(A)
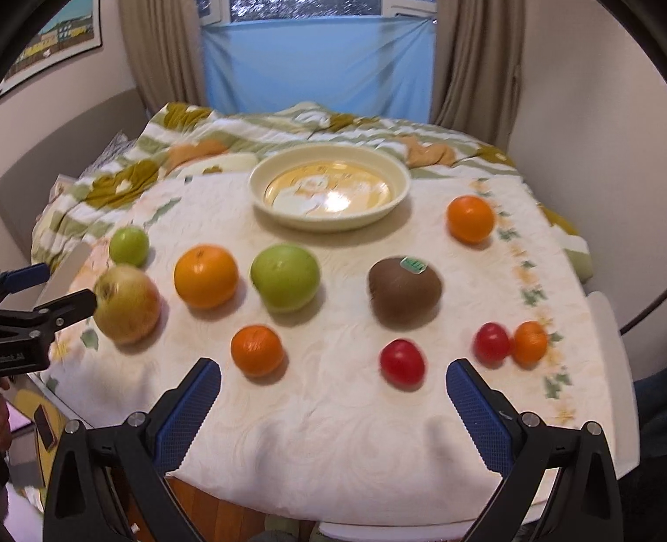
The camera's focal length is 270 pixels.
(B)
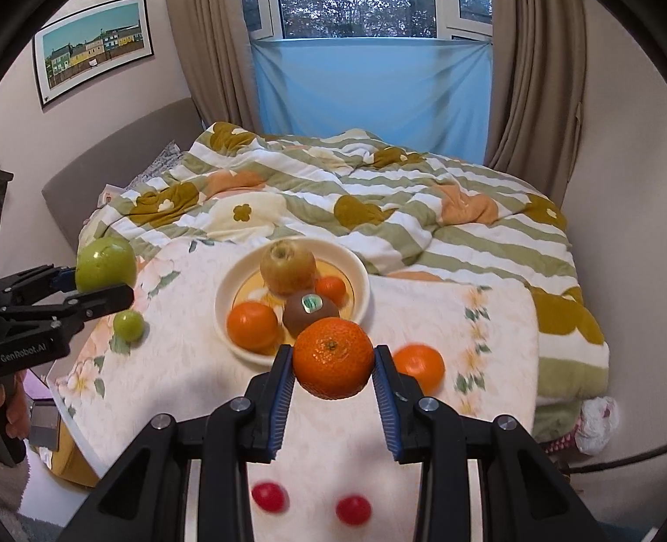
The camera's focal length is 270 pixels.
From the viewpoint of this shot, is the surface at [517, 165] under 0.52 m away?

no

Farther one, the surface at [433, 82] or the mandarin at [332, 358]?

the surface at [433, 82]

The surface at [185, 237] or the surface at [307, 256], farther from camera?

the surface at [185, 237]

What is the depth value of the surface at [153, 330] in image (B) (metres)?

0.334 m

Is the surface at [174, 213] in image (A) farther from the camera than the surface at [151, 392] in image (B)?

yes

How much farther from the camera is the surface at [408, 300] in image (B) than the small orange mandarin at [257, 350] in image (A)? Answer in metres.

0.174 m

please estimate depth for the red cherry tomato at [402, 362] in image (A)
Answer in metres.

0.166 m

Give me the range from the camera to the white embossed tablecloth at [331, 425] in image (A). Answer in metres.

0.158 m

